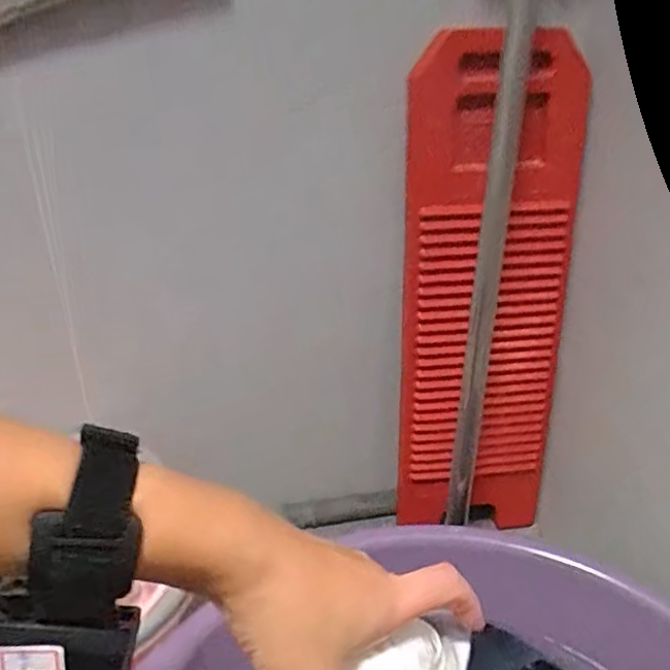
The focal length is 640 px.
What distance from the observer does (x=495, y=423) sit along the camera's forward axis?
2.664 ft

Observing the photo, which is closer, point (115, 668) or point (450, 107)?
point (115, 668)

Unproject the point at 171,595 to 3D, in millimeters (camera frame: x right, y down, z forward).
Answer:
(-147, 234, 571)

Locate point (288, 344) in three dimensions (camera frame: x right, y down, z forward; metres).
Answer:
(-0.061, 0.013, 0.821)

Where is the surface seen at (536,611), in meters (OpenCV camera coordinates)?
(0.203, 0.278, 0.639)

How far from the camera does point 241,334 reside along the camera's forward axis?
0.79 m

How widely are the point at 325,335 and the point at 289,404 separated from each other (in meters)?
0.12

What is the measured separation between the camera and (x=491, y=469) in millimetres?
839

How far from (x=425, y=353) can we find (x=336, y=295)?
13.0 centimetres

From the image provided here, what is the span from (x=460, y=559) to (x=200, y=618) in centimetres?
27.0

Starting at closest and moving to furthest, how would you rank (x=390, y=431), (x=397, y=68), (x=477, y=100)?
(x=397, y=68)
(x=477, y=100)
(x=390, y=431)

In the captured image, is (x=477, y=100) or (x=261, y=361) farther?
(x=261, y=361)

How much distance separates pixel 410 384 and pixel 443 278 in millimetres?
141

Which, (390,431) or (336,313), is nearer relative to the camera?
(336,313)

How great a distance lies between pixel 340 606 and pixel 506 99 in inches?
17.73

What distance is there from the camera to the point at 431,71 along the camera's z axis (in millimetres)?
620

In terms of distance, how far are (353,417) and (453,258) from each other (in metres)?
0.31

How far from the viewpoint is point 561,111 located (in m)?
0.66

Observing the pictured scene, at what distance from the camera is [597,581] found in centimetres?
61.7

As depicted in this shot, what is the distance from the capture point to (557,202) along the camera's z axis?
2.307ft

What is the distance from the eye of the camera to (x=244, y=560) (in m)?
0.24

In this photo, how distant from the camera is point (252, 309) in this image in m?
0.76

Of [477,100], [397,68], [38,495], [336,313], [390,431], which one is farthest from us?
[390,431]
